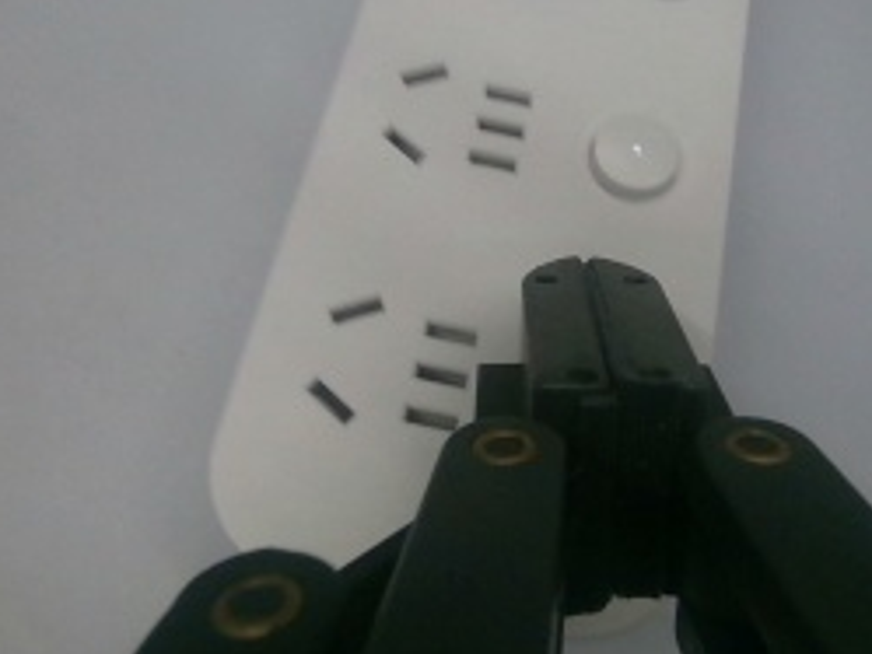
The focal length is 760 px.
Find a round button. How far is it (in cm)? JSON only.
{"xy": [639, 148], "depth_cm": 12.3}
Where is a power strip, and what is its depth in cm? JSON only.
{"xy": [523, 145], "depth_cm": 12.3}
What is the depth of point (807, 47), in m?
0.175
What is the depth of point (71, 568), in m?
0.123
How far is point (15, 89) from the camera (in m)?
0.155
